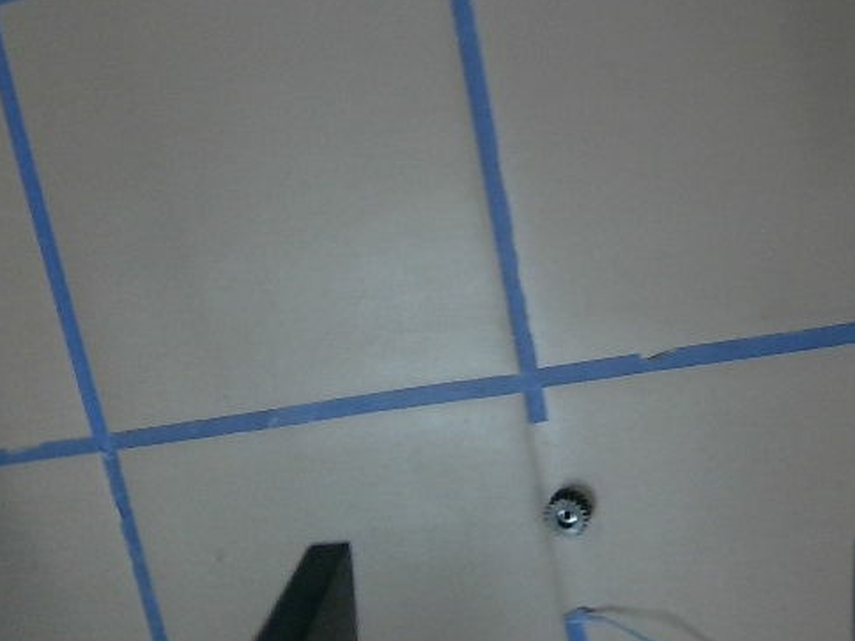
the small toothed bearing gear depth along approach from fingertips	0.238 m
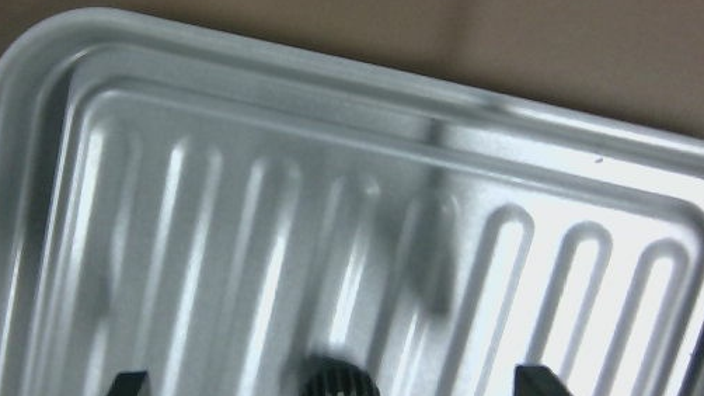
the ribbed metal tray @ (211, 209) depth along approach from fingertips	0.010 m
